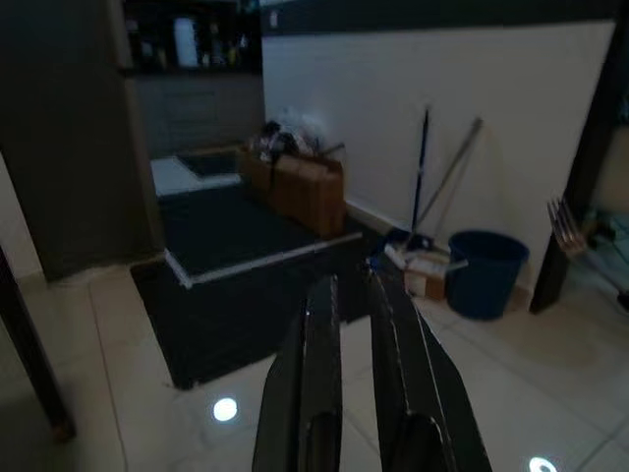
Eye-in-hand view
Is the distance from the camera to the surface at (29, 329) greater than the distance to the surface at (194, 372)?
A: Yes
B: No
B
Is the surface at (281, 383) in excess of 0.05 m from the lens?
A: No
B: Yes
B
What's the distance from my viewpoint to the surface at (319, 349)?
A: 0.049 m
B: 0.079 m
B
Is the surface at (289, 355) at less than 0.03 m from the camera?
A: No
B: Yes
A
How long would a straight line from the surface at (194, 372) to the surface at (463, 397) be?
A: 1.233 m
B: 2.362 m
A
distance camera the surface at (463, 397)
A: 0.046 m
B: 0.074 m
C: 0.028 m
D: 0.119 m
B
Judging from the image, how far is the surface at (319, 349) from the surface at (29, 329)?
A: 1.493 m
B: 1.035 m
B
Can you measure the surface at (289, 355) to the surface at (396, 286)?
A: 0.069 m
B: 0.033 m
B
